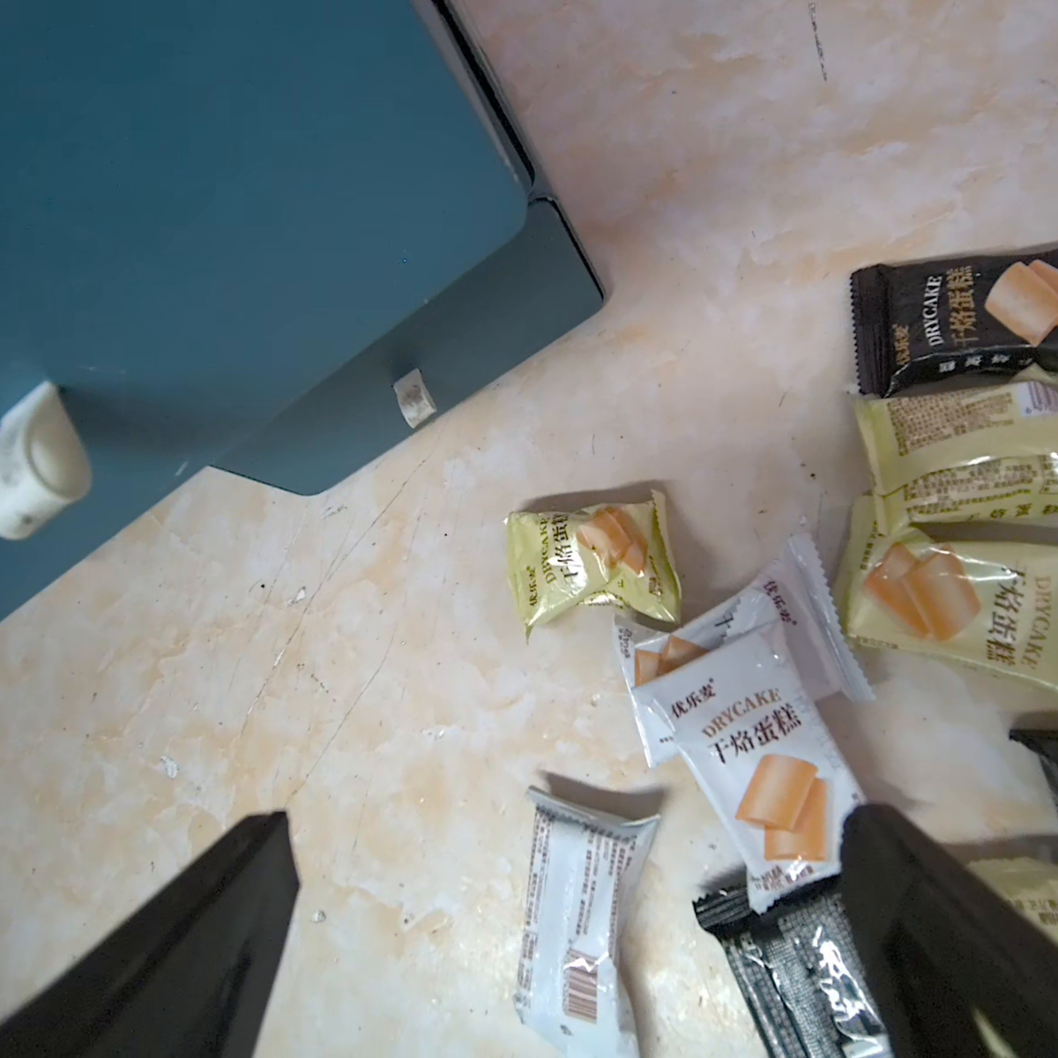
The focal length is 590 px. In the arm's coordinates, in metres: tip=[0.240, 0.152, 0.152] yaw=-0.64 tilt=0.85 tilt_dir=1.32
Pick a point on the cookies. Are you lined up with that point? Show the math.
Cookies: pixel (771, 767)
Spot straight below the gripper: (698, 788)
Offset right in the picture ≈ 0.023 m
Offset up in the picture ≈ 0.007 m
Picture right, in the arm's axes = (cos(yaw), sin(yaw)) = (cos(-0.64), sin(-0.64)) = (0.802, -0.597)
Picture up, in the arm's axes = (-sin(yaw), cos(yaw)) = (0.597, 0.802)
Move = offset right · picture right + offset up · picture up = 0.023 · (0.802, -0.597) + 0.007 · (0.597, 0.802) = (0.023, -0.008) m
Target = tip + move = (0.240, 0.152) + (0.023, -0.008) = (0.263, 0.144) m
Distance to move = √(0.023² + (-0.008)²) = 0.024 m
Lined up (within 0.02 m)? 0.024 ≥ 0.02, so no
